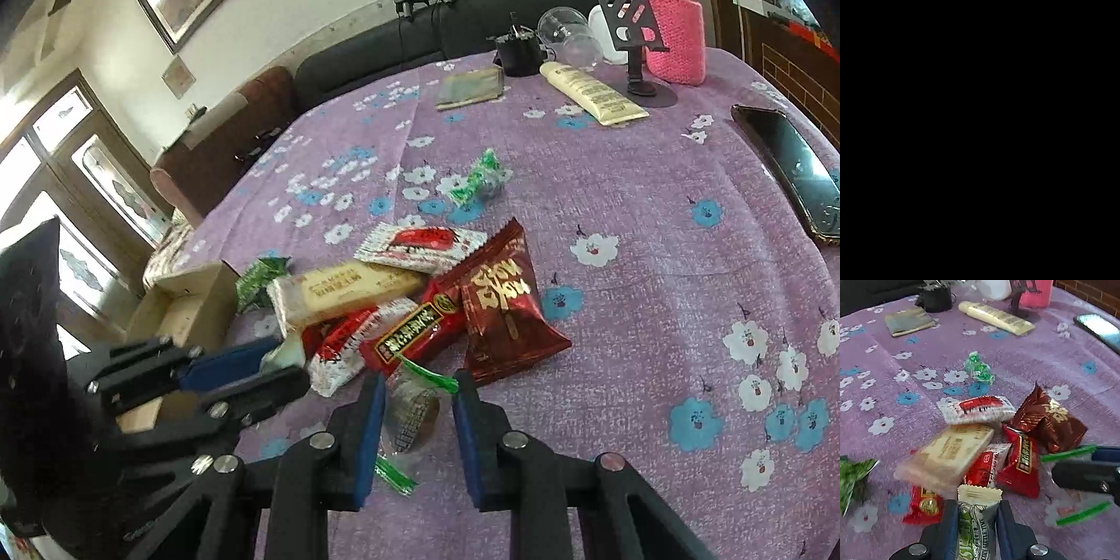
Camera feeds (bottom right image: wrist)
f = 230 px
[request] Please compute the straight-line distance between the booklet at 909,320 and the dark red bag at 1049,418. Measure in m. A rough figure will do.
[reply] approx. 0.33m
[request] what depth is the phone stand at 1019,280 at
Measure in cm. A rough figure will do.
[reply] approx. 32cm
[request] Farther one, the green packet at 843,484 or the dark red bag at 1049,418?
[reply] the dark red bag
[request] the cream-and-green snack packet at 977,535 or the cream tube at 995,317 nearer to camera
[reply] the cream-and-green snack packet
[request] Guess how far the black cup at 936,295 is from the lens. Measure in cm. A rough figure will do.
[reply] approx. 36cm
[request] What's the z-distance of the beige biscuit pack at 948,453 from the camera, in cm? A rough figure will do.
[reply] approx. 16cm
